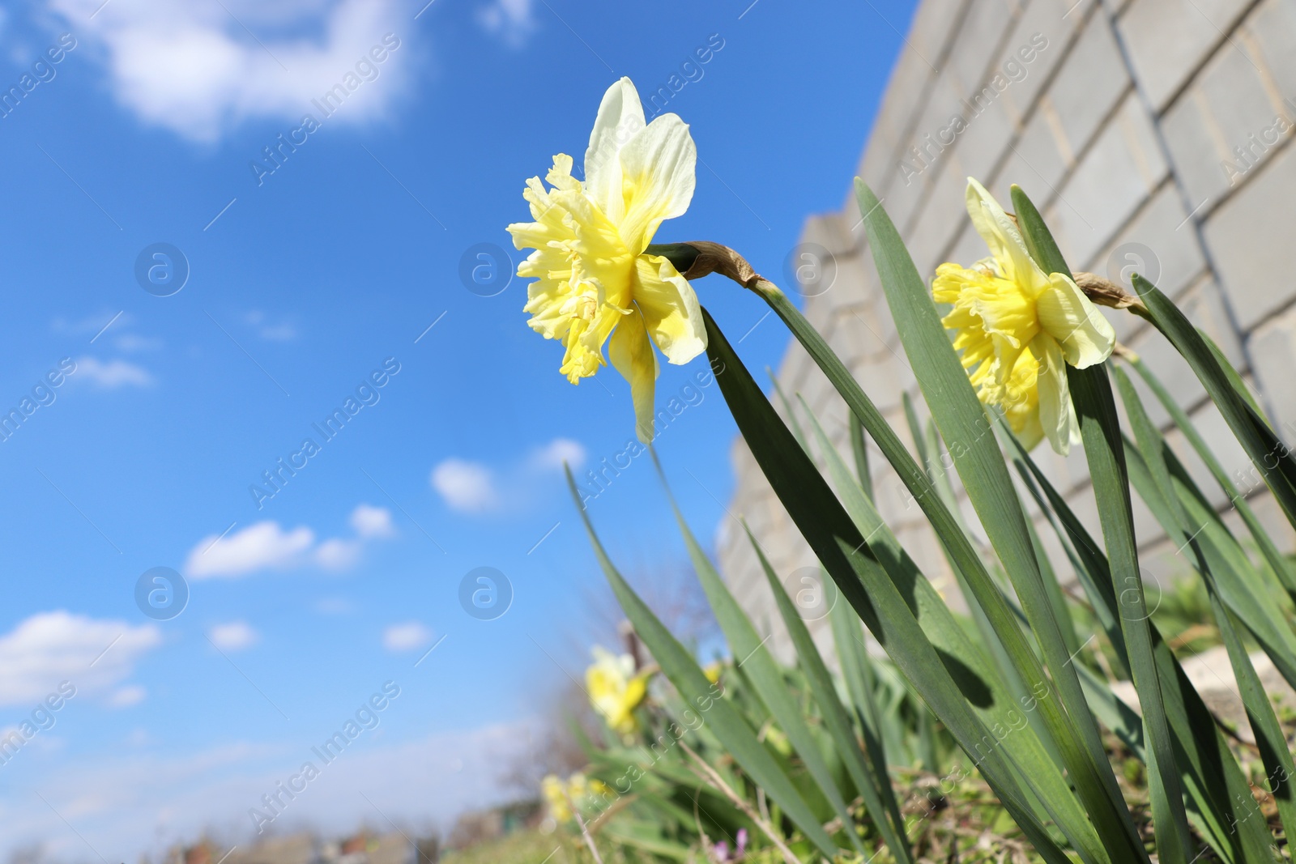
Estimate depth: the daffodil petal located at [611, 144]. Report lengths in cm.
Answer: 21.5cm
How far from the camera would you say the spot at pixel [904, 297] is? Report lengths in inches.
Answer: 8.2in
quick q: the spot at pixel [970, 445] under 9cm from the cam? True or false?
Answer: false
